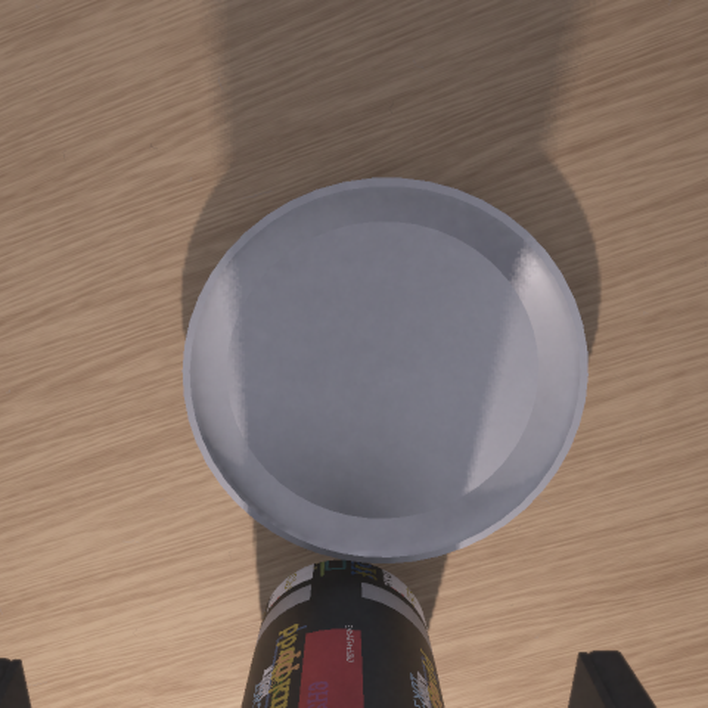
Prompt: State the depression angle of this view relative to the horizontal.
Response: about 75 deg

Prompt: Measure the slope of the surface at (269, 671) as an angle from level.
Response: about 89 deg

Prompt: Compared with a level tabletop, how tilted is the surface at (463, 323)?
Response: about 0 deg

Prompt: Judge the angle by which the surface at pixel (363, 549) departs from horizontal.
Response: about 41 deg

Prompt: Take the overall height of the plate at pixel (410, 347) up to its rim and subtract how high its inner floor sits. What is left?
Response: about 14 mm

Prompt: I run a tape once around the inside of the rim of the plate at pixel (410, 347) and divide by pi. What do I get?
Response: about 235 mm

